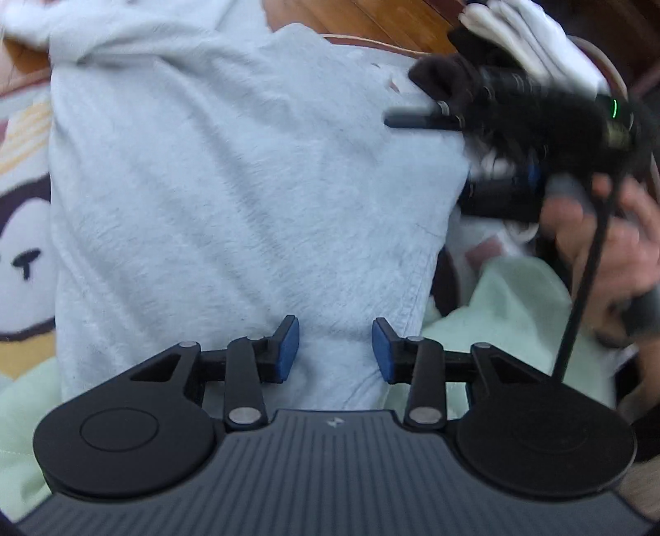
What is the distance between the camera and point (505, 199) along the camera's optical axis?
18.5 cm

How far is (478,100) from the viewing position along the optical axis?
0.147 metres

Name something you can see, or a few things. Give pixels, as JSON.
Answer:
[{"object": "cartoon-print mat", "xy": [24, 247]}, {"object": "pale green cloth", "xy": [515, 313]}, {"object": "grey garment", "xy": [247, 185]}]

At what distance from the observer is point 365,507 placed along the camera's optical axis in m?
0.040

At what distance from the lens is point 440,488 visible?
0.139 ft

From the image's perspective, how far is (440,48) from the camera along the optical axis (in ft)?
1.713

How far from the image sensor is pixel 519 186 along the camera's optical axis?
175mm

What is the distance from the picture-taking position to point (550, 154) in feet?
0.488

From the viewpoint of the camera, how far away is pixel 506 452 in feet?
0.155

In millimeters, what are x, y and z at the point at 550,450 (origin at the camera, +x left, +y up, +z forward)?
(-45, -38, 44)

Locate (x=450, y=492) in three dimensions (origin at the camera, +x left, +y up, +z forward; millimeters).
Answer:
(-20, -40, 41)
